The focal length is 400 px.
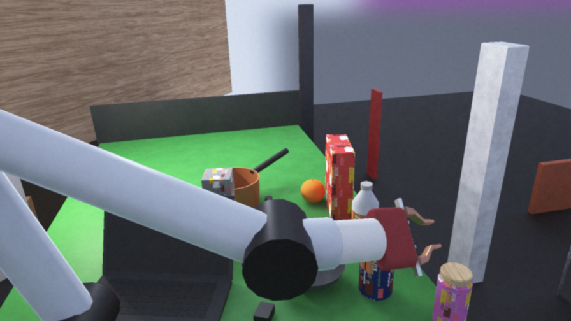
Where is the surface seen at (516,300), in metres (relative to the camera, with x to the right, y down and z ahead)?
(1.156, 0.700, 2.007)

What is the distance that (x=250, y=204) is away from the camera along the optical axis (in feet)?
4.15

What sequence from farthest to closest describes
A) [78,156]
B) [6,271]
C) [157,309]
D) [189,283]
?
[189,283] > [157,309] > [6,271] > [78,156]

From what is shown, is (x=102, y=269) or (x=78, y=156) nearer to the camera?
(x=78, y=156)

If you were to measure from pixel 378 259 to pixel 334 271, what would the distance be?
468mm

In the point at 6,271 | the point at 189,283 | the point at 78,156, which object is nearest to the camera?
the point at 78,156

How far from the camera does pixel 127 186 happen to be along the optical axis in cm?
44.5

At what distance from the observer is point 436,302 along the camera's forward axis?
2.659 ft

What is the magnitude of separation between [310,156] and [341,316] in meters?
0.91

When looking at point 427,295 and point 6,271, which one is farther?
point 427,295

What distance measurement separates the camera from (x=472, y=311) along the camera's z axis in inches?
76.52

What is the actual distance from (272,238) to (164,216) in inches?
4.87

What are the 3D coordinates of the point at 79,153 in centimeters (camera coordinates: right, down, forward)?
(-23.0, -0.7, 44.8)

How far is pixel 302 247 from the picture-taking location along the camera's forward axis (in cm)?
43.7

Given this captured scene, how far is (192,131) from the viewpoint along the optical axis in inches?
78.81

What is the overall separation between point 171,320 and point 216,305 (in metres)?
0.10

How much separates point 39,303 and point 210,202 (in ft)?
0.94

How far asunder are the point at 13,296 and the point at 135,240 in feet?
0.98

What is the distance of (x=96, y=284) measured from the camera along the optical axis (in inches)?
24.29

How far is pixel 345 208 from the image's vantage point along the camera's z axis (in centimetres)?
119.6

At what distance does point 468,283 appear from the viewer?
0.76 m

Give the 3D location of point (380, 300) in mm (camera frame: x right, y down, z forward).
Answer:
(213, 313, 895)

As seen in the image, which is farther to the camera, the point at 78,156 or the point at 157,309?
the point at 157,309
